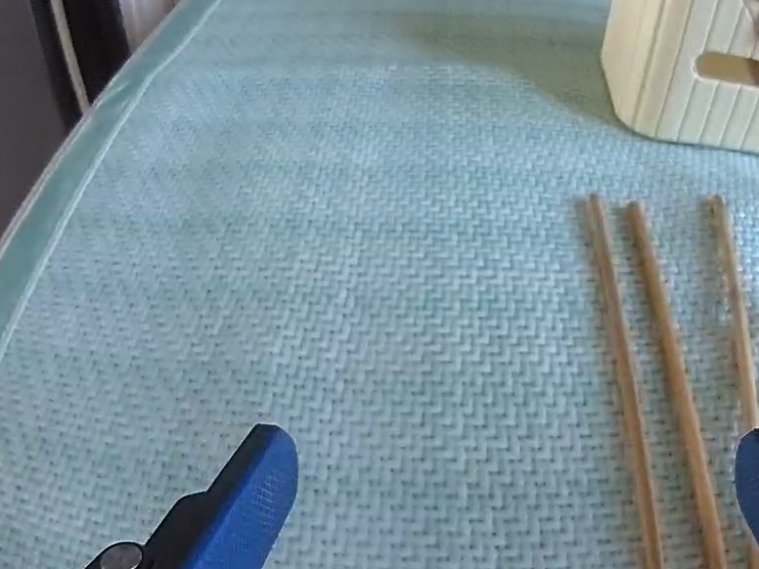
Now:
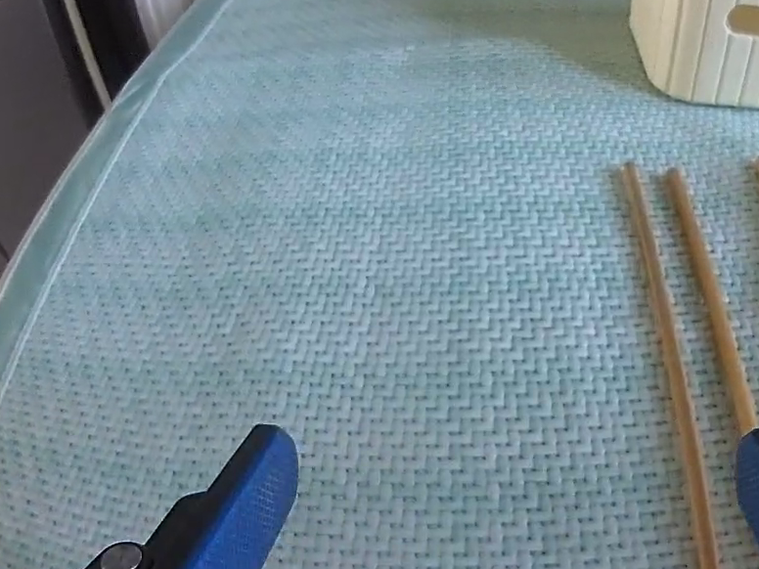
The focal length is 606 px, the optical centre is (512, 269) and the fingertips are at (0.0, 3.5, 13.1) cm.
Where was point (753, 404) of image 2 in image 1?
[698, 421]
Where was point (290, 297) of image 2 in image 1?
[275, 303]
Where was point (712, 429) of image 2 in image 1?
[660, 443]
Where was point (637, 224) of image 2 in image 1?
[598, 252]
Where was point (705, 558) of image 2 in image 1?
[651, 557]
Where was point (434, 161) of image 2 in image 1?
[412, 181]
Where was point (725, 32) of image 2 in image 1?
[692, 76]
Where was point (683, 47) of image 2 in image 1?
[651, 86]
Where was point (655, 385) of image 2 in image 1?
[610, 401]
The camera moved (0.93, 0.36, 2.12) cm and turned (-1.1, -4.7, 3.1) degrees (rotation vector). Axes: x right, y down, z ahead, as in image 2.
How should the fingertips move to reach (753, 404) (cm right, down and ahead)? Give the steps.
In image 1: (698, 421)
Lens distortion: too large to triangulate
Depth ≈ 19.8 cm
Right of the camera ≈ 8.5 cm
Down from the camera ≈ 4.8 cm
Offset = (right, down, depth) - fingertips = (8.5, 4.8, 19.8) - (0.0, 3.5, 13.1) = (8.5, 1.3, 6.7) cm
Would the fingertips close on that exact spot? no
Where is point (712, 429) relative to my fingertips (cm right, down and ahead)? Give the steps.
In image 1: (660, 443)
Lens distortion: too large to triangulate
Depth ≈ 19.6 cm
Right of the camera ≈ 6.9 cm
Down from the camera ≈ 5.5 cm
Offset = (right, down, depth) - fingertips = (6.9, 5.5, 19.6) - (0.0, 3.5, 13.1) = (6.9, 2.0, 6.5) cm
Would the fingertips close on that exact spot? no
